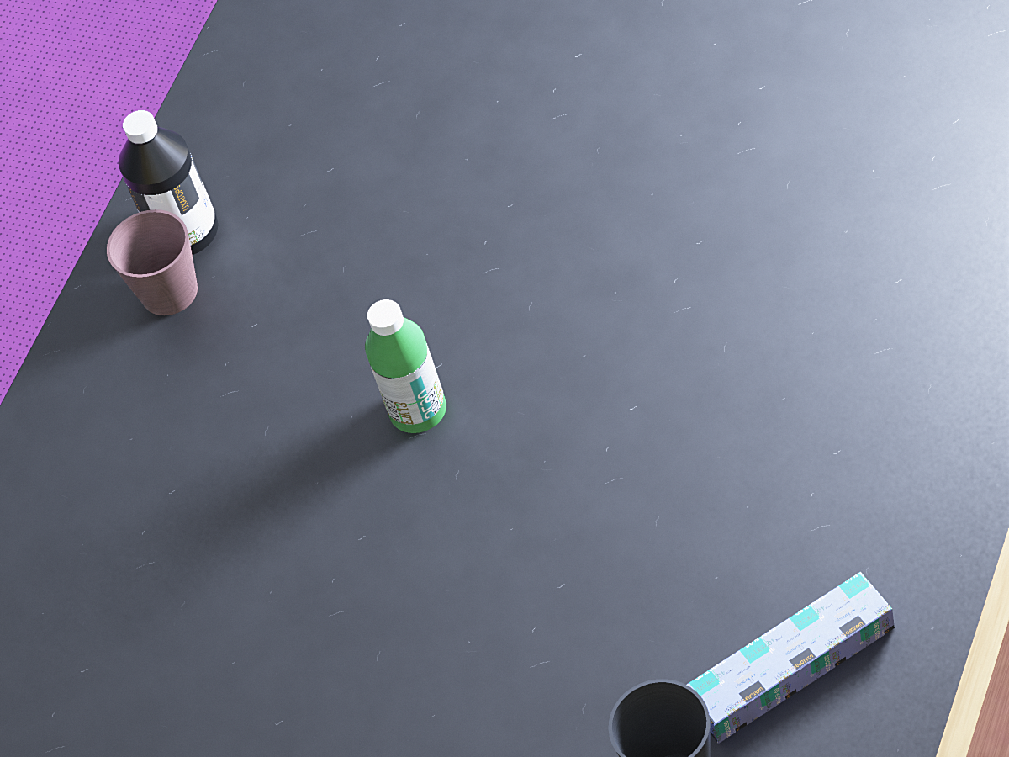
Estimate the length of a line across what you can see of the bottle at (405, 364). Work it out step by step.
Real size ≈ 5.4 cm
Opposite edges: (374, 375), (431, 356)
Apparent size = sqrt((431 - 374)^2 + (375 - 356)^2) = 60 px
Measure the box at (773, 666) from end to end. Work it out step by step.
Real size ≈ 18.0 cm
Opposite edges: (708, 710), (881, 596)
Apparent size = sqrt((881 - 708)^2 + (710 - 596)^2) = 207 px
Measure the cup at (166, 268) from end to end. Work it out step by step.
Real size ≈ 10.2 cm
Opposite edges: (127, 218), (192, 301)
Apparent size = sqrt((192 - 127)^2 + (301 - 218)^2) = 105 px
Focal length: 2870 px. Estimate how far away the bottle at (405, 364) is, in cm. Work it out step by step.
Distance from the camera = focal length * real size / apparent size = 2870 * 5.4 / 60 = 258.3 cm
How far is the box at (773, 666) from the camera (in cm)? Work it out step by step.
Distance from the camera = focal length * real size / apparent size = 2870 * 18.0 / 207 = 249.6 cm
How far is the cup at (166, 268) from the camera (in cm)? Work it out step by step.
Distance from the camera = focal length * real size / apparent size = 2870 * 10.2 / 105 = 278.8 cm
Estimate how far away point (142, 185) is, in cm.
275.2
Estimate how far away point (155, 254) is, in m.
2.817
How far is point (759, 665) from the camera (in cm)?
243.7
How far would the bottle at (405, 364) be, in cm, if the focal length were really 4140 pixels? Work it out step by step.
Distance from the camera = focal length * real size / apparent size = 4140 * 5.4 / 60 = 372.6 cm
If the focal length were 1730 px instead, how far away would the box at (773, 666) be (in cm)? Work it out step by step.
Distance from the camera = focal length * real size / apparent size = 1730 * 18.0 / 207 = 150.4 cm
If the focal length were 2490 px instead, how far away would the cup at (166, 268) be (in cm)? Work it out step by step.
Distance from the camera = focal length * real size / apparent size = 2490 * 10.2 / 105 = 241.9 cm
